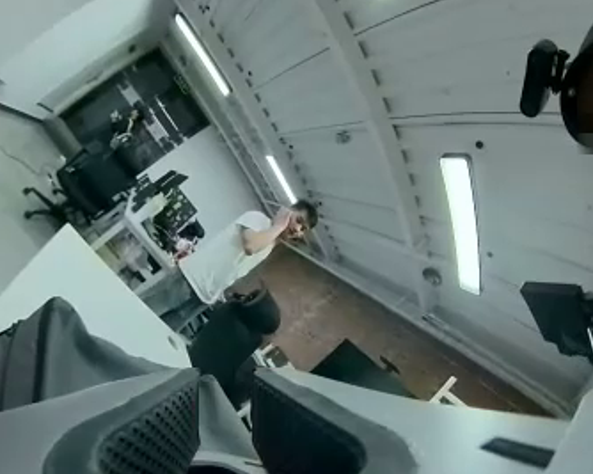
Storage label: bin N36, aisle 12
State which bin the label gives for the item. Bin N36
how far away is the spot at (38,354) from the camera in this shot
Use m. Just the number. 0.18
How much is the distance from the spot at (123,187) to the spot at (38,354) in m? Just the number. 2.75
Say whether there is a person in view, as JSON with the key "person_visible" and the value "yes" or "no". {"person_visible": "yes"}
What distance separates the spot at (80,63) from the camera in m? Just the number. 2.56
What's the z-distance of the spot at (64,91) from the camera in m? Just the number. 2.88
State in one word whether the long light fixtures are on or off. On
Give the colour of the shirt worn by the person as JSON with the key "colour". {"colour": "white"}
